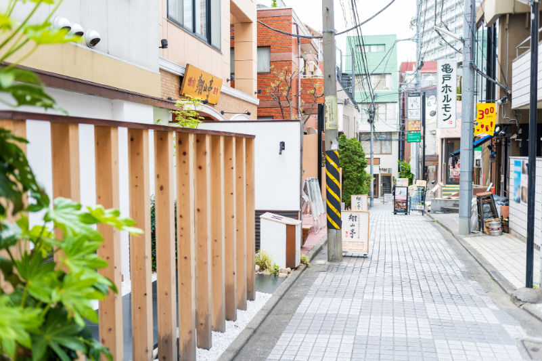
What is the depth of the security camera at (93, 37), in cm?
682.4
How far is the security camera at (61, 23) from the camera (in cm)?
606.2
